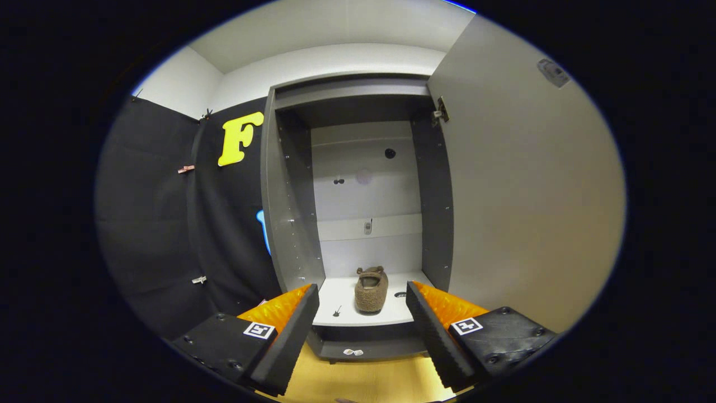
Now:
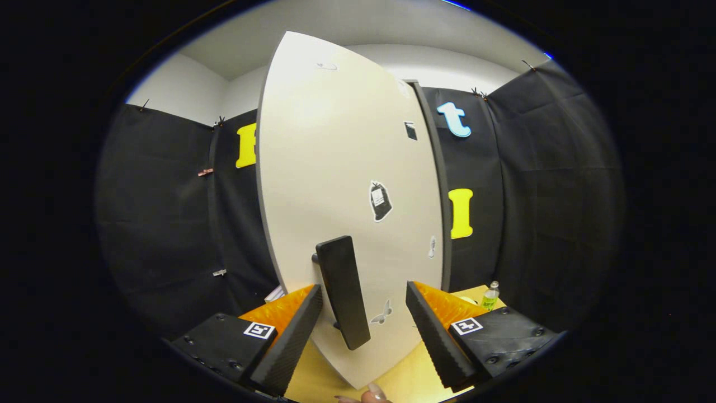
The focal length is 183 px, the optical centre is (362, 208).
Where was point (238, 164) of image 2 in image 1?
[220, 162]
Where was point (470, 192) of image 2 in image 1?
hidden
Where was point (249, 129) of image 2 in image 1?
[236, 123]
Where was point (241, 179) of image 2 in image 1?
[223, 178]
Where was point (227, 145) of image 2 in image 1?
[211, 140]
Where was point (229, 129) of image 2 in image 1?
[215, 122]
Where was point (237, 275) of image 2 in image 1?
[217, 282]
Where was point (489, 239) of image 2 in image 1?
hidden
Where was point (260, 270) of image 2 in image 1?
[241, 277]
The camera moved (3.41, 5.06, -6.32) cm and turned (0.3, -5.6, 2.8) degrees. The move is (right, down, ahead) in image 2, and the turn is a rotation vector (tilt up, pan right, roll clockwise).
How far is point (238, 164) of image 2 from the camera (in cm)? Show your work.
Match in image 1: (220, 162)
Lens distortion: too large to triangulate
Depth ≈ 82.9 cm
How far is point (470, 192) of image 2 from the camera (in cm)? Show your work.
Match in image 1: hidden, so can't triangulate
Depth ≈ 89.5 cm
